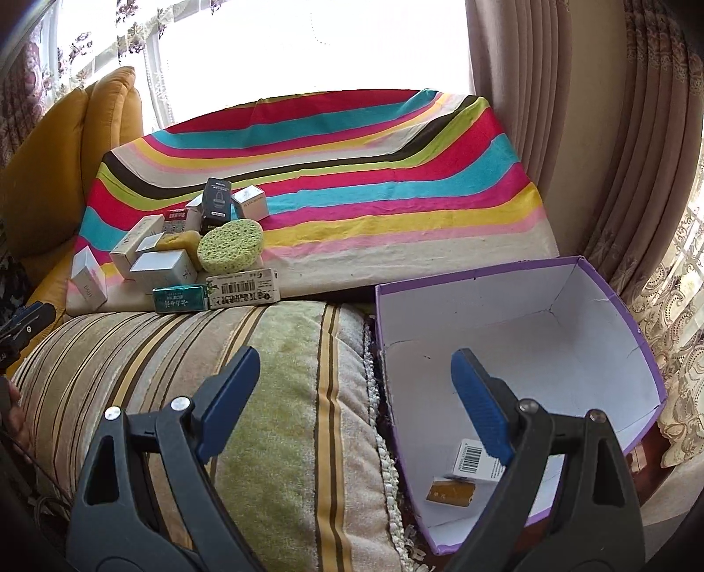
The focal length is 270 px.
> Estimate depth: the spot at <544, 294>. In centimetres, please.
31.1 centimetres
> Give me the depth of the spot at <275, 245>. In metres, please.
0.325 metres
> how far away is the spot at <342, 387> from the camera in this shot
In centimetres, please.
16.7 centimetres
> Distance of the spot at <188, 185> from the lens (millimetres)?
521 millimetres
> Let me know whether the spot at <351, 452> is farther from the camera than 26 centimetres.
no
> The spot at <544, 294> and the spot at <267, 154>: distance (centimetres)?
66.6 centimetres
